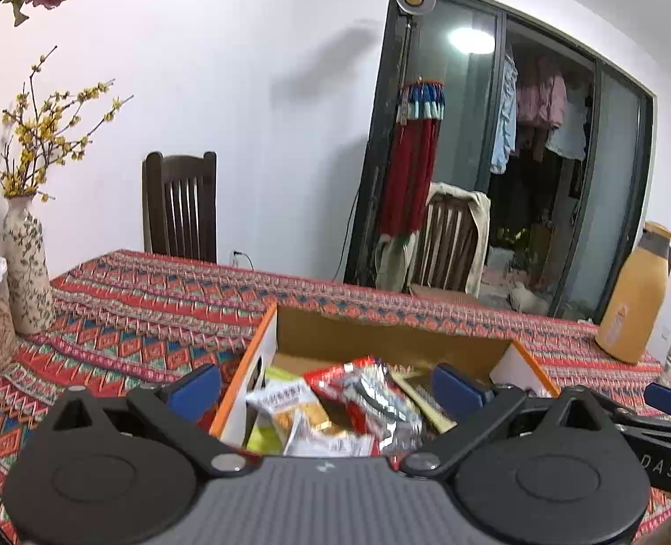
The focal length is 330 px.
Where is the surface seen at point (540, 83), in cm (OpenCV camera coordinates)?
(185.7, -172.4, 222.7)

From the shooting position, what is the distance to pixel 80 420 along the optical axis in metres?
0.069

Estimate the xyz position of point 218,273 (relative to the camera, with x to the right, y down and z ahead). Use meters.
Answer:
(-0.236, 0.002, 0.643)

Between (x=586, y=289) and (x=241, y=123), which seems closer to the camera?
(x=241, y=123)

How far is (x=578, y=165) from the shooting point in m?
2.874

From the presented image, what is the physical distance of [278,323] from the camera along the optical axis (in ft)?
1.359

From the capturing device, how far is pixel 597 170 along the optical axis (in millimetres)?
1828

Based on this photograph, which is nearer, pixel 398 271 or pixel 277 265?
pixel 398 271

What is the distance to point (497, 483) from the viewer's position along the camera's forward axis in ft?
0.156

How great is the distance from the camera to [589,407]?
71mm

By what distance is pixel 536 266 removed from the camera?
353.7 centimetres

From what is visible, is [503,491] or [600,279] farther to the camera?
[600,279]

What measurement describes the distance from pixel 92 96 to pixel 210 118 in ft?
2.447

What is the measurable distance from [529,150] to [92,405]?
3.961m

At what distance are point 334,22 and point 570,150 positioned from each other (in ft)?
7.752

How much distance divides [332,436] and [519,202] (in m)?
4.018

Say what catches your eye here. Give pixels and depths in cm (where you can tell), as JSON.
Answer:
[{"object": "orange-edged cardboard box", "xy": [261, 343], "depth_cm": 33.1}, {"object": "patterned tablecloth", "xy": [154, 299], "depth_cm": 49.8}, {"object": "red-and-silver foil snack packet", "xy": [368, 392], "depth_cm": 31.8}, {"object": "flowered vase", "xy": [25, 263]}, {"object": "white-and-yellow biscuit packet", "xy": [288, 405], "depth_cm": 28.5}]

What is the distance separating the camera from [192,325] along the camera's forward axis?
450mm
